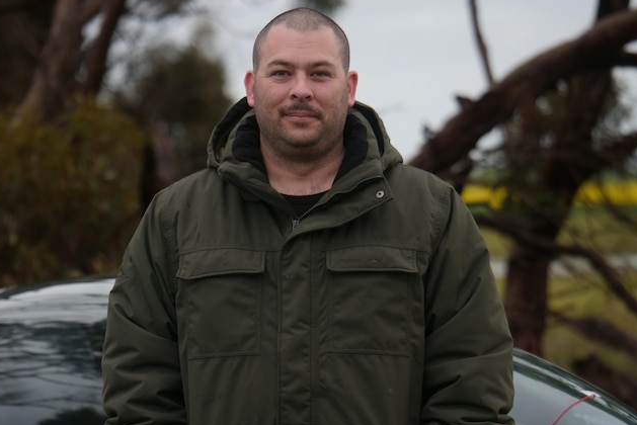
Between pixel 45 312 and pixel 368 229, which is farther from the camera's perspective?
pixel 45 312

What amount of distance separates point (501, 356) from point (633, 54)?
5.41 meters

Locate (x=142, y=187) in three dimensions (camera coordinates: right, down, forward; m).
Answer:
(-1.21, -0.17, 7.44)

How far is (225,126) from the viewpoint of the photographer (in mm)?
2701

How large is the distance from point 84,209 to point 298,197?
469 centimetres

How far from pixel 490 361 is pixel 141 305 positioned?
0.76 m

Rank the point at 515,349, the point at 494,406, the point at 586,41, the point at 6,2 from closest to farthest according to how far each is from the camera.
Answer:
1. the point at 494,406
2. the point at 515,349
3. the point at 586,41
4. the point at 6,2

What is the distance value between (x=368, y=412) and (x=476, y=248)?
433 millimetres

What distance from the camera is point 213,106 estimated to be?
20.0 metres

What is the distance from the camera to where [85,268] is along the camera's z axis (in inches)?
284

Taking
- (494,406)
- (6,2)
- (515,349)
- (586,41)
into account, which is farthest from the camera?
(6,2)

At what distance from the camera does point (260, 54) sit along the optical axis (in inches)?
98.4

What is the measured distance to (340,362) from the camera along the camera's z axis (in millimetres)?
2250

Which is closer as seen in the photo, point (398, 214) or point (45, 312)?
point (398, 214)

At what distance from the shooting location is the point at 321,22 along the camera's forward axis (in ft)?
8.19

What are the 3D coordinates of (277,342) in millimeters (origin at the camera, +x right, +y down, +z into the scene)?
(-84, 272, 2269)

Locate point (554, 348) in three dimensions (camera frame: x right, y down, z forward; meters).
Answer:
(2.57, 1.49, 11.96)

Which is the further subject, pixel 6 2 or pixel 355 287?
pixel 6 2

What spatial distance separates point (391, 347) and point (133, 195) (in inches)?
204

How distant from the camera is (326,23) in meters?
2.51

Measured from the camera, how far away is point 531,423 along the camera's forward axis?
9.66 ft

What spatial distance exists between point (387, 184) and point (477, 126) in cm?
496

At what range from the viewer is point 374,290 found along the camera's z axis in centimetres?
228
